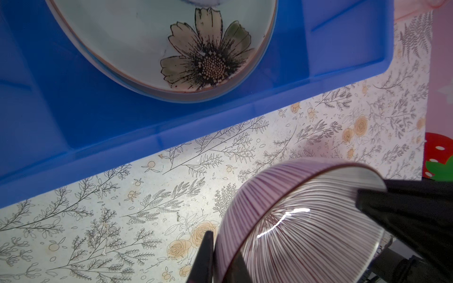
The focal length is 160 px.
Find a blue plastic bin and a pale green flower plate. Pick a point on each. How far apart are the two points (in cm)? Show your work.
Blue plastic bin: pixel (77, 126), depth ≈ 16.5 cm
Pale green flower plate: pixel (181, 51), depth ≈ 15.8 cm
Gap in the image plane ≈ 12.9 cm
Depth gap = 16.5 − 15.8 = 0.7 cm
Total distance = √(gap in the image plane² + depth gap²) = √(12.9² + 0.7²) = 12.9 cm
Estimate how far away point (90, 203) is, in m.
0.186
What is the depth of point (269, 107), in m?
0.133
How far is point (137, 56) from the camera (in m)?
0.144
